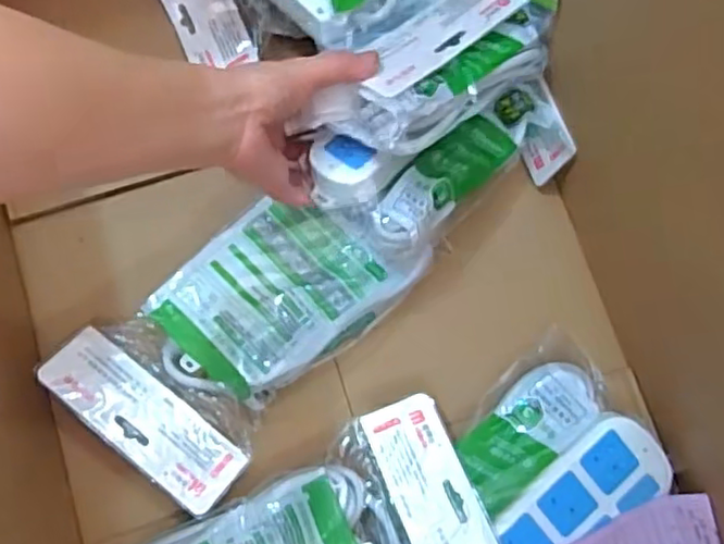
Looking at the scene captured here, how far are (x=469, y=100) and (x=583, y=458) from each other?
0.850ft

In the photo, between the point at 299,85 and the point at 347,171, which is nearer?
the point at 299,85

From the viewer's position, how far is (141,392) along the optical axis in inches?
20.46

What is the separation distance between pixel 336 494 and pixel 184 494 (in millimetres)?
114

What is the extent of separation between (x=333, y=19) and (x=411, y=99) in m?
0.093

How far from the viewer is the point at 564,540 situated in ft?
1.586

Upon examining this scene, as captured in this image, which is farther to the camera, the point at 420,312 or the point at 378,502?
the point at 420,312

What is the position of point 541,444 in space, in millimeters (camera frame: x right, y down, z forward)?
(125, 120, 495)

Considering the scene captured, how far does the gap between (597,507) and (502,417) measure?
0.087 meters

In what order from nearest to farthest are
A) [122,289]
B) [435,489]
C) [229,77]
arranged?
[229,77] → [435,489] → [122,289]

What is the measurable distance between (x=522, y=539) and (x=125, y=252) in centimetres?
36.8

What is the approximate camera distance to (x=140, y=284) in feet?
1.851

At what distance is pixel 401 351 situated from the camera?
60.2cm

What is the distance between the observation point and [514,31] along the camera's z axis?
0.508 m

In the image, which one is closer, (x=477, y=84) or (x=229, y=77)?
(x=229, y=77)

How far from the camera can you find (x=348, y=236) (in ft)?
1.773

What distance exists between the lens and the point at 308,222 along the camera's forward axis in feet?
1.776

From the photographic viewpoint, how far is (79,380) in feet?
1.673

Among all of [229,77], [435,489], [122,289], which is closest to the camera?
[229,77]

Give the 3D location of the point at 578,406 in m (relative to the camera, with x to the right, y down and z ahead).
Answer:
(0.153, 0.095, 0.502)

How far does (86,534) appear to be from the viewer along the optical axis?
0.527 meters

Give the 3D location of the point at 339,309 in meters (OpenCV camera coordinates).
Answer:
(-0.016, 0.028, 0.526)

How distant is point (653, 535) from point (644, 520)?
0.011 metres
